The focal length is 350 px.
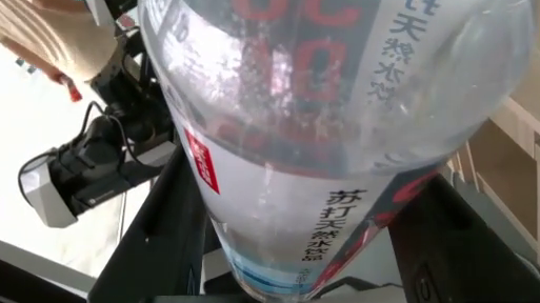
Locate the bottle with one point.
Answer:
[334, 96]

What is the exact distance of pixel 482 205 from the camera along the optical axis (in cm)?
115.2

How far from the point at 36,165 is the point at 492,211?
1.280 m

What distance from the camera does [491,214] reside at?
44.51 inches

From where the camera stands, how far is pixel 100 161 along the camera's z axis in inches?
22.32

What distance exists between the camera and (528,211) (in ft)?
3.291

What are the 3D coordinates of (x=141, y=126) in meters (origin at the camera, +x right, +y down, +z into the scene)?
(-0.208, -0.041, 0.545)

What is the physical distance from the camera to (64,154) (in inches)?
22.60

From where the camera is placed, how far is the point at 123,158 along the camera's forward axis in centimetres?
57.0

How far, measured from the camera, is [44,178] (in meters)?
0.578

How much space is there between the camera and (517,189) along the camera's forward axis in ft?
3.453

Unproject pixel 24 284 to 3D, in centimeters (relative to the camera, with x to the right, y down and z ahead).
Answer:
(-18.7, 10.2, 25.3)
